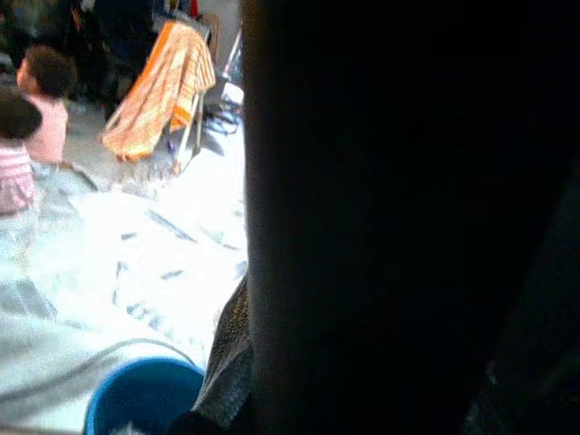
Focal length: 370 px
> how far away is the spot at pixel x=155, y=329 from the camera in this shot
A) 345.9 cm
B) 203.8 cm
C) 587.2 cm
D) 120.1 cm
D
> how far away is the spot at pixel x=163, y=320 from the camera in this shot
A) 72.0 cm
B) 125.1 cm
C) 41.5 cm
D) 217.3 cm
B
> how far away is the spot at pixel x=122, y=268 from the camera in this shot
A) 569.2 cm
B) 279.8 cm
C) 137.5 cm
D) 1158.0 cm
C
> how far away is the spot at pixel x=567, y=297 from the camera in this shot
A) 3.4 cm
B) 6.3 cm
C) 1.9 cm
B
> how far away is the spot at pixel x=47, y=385 from the camera in this shot
A) 56.4 cm
B) 91.3 cm
C) 34.8 cm
B
> how far away is the spot at pixel x=548, y=388 from the camera in this shot
A) 6.5 cm
B) 11.4 cm
A
> I need the actual distance from the spot at pixel x=567, y=297 to the spot at pixel x=559, y=309, not the on-screen one.
0.4 cm.
